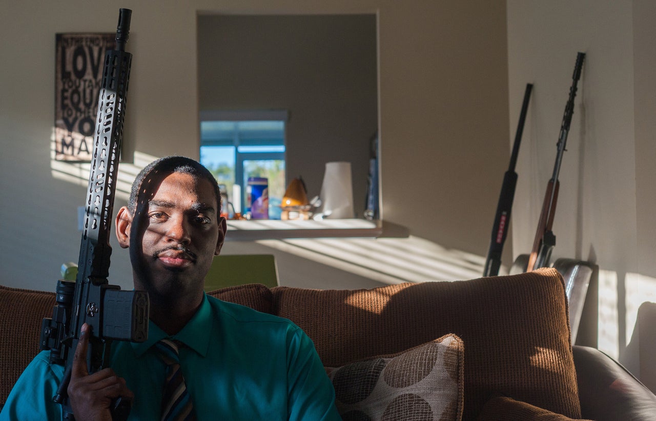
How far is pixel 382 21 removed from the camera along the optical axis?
3701 mm

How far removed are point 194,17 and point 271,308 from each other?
266 centimetres

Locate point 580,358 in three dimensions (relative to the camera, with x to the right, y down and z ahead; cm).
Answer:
(65, 38, 157)

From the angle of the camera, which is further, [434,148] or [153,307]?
[434,148]

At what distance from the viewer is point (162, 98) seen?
3.63 metres

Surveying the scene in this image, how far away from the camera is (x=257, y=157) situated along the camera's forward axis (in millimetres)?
7801

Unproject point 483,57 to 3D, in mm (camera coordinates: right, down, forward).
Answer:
(953, -939, 3725)

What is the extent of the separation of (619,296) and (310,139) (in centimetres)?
503

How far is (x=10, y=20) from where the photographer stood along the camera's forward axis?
3.59 meters

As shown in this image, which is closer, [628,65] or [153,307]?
[153,307]

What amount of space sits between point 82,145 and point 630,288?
300cm

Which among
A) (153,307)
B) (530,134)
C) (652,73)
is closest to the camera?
(153,307)

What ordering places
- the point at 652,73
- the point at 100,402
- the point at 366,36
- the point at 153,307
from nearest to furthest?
the point at 100,402 < the point at 153,307 < the point at 652,73 < the point at 366,36

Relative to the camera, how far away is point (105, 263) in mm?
1084

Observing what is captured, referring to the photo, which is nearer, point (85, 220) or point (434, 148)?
point (85, 220)

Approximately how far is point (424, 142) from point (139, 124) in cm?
172

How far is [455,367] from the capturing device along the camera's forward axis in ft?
3.96

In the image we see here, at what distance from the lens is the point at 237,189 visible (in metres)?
4.82

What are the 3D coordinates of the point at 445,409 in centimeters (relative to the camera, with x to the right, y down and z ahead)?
(23, 38, 117)

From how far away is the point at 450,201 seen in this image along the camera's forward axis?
3.72m

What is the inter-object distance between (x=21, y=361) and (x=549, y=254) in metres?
2.08

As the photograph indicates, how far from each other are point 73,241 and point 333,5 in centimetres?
211

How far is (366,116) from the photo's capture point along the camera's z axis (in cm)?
678
